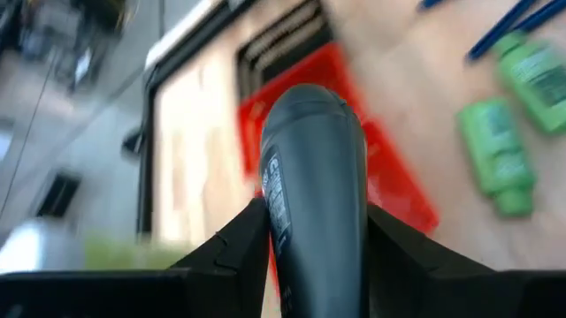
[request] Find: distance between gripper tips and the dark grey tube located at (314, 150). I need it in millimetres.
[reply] 38 millimetres
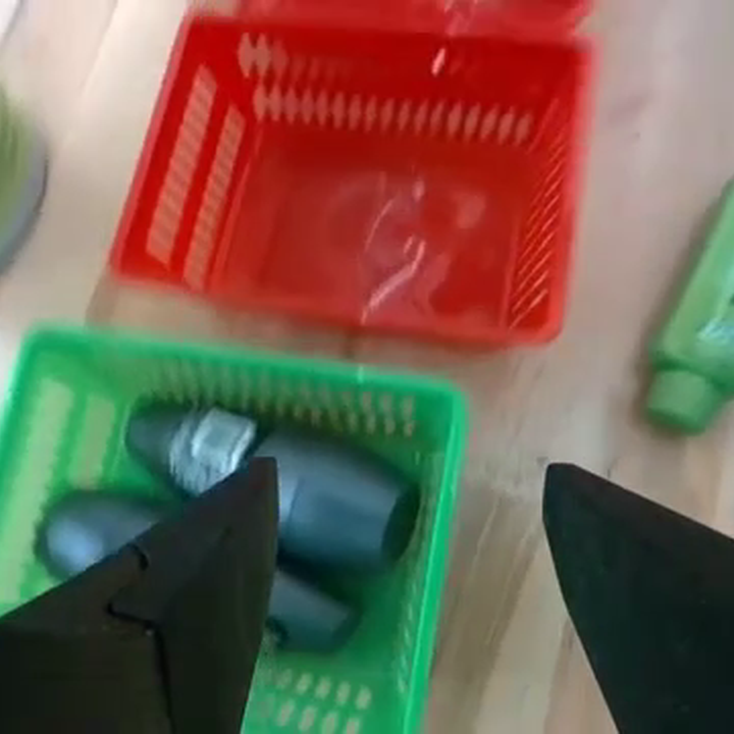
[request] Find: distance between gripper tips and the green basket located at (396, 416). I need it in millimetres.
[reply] 112 millimetres
